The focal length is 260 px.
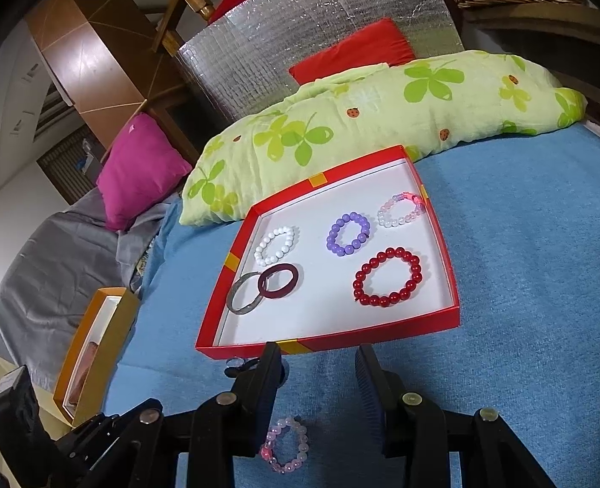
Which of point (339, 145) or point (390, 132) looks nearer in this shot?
point (390, 132)

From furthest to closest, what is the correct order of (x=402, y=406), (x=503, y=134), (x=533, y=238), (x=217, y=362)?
1. (x=503, y=134)
2. (x=217, y=362)
3. (x=533, y=238)
4. (x=402, y=406)

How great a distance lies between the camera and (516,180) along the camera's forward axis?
226 mm

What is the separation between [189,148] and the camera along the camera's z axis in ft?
3.03

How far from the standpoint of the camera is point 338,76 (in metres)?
0.64

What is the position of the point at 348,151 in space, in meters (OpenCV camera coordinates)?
(0.071, -0.144, 0.381)

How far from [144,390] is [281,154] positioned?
44.2cm

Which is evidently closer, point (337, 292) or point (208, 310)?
point (337, 292)

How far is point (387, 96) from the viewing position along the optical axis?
13.19 inches

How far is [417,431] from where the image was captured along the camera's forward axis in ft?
0.17

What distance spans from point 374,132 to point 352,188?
3.76 inches

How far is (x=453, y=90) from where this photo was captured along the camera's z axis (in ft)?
0.92

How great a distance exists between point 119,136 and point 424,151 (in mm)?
1026

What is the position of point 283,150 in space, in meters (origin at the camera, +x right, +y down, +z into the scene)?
(-0.029, -0.159, 0.425)

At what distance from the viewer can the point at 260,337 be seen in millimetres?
260

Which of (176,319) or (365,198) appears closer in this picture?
(365,198)

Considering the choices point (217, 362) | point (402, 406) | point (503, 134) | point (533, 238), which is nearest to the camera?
point (402, 406)

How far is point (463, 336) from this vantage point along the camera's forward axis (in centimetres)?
15.5

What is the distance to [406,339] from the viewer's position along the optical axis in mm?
179

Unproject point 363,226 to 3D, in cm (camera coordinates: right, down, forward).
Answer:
(7.0, -2.0, 28.2)

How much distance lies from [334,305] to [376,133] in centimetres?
26.5

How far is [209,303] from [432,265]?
0.841 feet

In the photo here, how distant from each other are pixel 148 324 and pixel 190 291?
0.425ft
